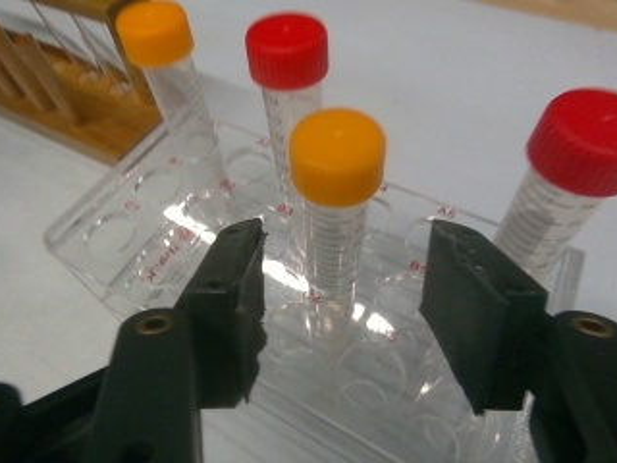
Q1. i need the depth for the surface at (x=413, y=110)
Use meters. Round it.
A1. 0.27 m.

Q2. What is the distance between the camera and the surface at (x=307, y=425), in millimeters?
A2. 166 mm.

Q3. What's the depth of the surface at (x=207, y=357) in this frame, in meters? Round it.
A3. 0.07 m.

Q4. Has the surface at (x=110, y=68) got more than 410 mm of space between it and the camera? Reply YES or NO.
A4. NO.

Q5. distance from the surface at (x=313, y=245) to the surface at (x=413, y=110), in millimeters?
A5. 194 mm.

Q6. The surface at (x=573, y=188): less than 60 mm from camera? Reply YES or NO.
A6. NO.

